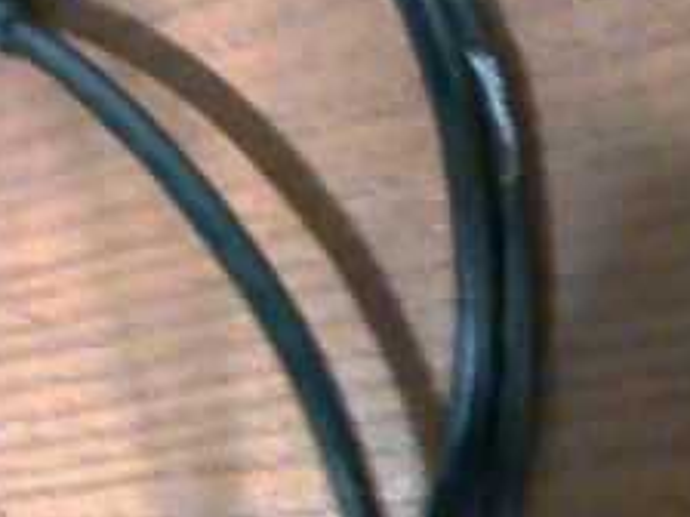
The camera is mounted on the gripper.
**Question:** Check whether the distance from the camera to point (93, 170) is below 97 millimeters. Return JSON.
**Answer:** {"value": false}

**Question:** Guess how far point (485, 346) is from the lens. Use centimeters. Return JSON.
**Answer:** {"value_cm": 10.3}

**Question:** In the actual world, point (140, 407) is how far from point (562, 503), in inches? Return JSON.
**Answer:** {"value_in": 2.2}

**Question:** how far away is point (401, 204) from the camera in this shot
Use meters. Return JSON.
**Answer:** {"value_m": 0.114}

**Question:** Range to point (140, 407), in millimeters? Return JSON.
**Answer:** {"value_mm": 130}

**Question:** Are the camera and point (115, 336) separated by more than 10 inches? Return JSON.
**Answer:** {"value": false}

